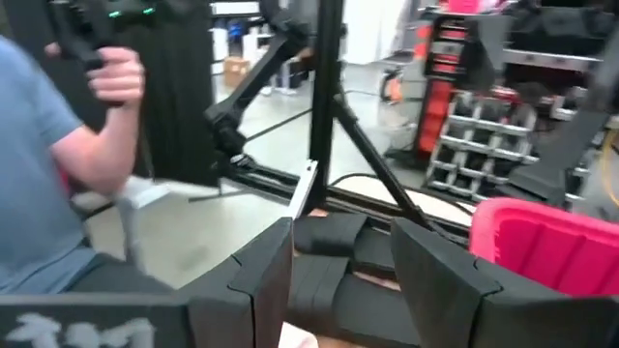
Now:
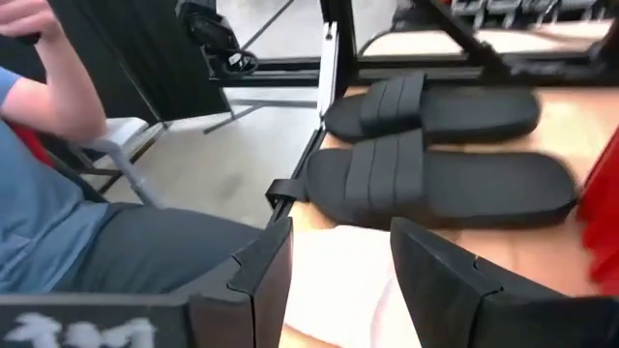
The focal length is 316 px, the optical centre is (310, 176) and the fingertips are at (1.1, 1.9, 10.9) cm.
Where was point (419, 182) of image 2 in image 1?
[331, 297]
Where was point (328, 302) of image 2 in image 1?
out of view
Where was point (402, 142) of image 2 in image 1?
[332, 264]
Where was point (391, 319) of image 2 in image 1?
out of view
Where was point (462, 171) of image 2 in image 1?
[369, 298]
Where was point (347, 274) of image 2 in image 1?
out of view
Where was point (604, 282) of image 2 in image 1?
out of view
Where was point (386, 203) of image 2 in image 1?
[305, 306]
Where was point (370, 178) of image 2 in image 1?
[301, 284]
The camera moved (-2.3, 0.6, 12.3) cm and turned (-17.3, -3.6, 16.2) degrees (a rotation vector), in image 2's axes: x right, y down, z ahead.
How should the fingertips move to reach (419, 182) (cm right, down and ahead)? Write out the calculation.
In image 1: (331, 297)
Lens distortion: small
Corrected for the turn = (331, 297) rotated by (17.3, 3.6, -16.2) degrees = (367, 185)
Shift in x = 367 − 419 = -52 px
Pixels from centre = 367 − 310 = 57 px
Depth = (focal length × move right − pixels from centre × move ahead) ÷ shift = (316 × (-2.3) − 57 × 12.3) ÷ (-52) = (-726.8 − 701.1) ÷ (-52) = -1427.9 ÷ (-52) = 27.5 cm
Right of the camera = (x − centre x) × depth ÷ focal length = (419 − 310) × 27.5 ÷ 316 = 9.5 cm
Down from the camera = (y − centre y) × depth ÷ focal length = (182 − 176) × 27.5 ÷ 316 = 0.5 cm
Offset = (right, down, depth) − fingertips = (9.5, 0.5, 27.5) − (1.1, 1.9, 10.9) = (8.4, -1.4, 16.6) cm
Between the fingers? no
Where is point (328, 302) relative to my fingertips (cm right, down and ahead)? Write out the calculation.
In image 1: out of view, so can't triangulate
Depth ≈ 24.6 cm
Right of the camera = (x − centre x) × depth ÷ focal length = (328 − 310) × 24.6 ÷ 316 = 1.4 cm
Down from the camera = (y − centre y) × depth ÷ focal length = (302 − 176) × 24.6 ÷ 316 = 9.8 cm
Offset = (right, down, depth) − fingertips = (1.4, 9.8, 24.6) − (1.1, 1.9, 10.9) = (0.3, 7.9, 13.7) cm
Between the fingers? no
